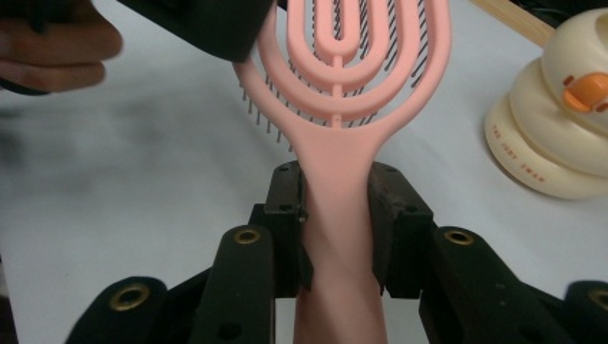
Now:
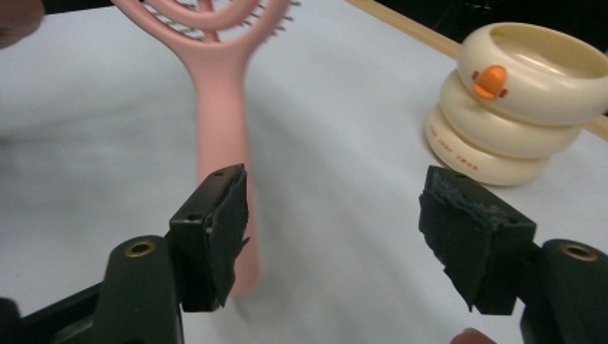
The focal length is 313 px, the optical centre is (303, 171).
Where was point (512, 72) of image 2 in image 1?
out of view
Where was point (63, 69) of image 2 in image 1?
hidden
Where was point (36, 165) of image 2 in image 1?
[74, 151]
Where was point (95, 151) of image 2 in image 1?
[131, 136]
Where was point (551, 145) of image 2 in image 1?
out of view
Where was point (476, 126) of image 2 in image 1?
[554, 137]
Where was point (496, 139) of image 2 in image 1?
[577, 154]
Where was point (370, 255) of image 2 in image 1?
hidden
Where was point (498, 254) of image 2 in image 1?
on the gripper
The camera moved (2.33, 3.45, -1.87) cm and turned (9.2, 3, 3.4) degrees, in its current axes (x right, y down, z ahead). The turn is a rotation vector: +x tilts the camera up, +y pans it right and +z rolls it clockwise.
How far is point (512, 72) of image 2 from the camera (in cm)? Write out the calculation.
Match in image 1: out of view, so can't triangulate
Estimated depth ≈ 19.7 cm
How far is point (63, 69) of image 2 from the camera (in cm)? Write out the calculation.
Match in image 1: hidden, so can't triangulate
Estimated depth ≈ 30.9 cm
